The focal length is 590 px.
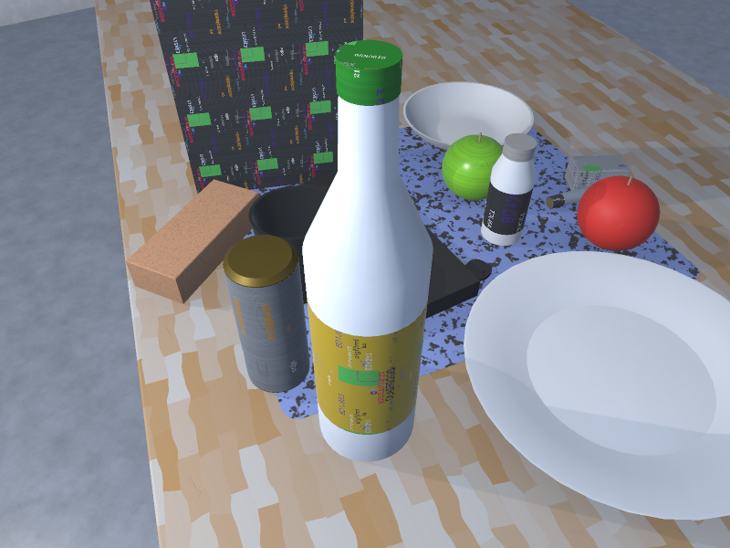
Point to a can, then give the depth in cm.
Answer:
(268, 310), 41.5 cm

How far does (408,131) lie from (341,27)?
22.4 cm

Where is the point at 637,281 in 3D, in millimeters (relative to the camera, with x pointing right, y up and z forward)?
(261, -7, 563)

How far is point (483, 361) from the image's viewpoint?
49.2 cm

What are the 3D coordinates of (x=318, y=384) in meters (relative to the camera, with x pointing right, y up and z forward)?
(-0.033, -0.077, 0.412)

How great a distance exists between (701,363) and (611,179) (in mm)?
195

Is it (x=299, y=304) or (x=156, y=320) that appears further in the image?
(x=156, y=320)

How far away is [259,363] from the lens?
1.506 ft

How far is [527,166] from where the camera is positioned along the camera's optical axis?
0.560m

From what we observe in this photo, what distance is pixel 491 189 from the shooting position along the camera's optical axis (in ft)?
1.928

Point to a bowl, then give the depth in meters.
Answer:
[465, 112], 0.804 meters

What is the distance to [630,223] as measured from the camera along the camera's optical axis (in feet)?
1.854

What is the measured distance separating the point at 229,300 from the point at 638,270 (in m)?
0.396

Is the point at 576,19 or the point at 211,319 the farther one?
the point at 576,19

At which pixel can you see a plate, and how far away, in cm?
(610,379), 49.5 cm

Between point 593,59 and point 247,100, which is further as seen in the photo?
point 593,59

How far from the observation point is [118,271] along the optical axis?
5.219 ft

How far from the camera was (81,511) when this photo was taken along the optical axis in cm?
112.7

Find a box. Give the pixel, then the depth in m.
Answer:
(594, 169), 0.666 m

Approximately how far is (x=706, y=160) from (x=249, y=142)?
0.561 meters

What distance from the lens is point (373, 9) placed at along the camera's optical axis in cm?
107.9
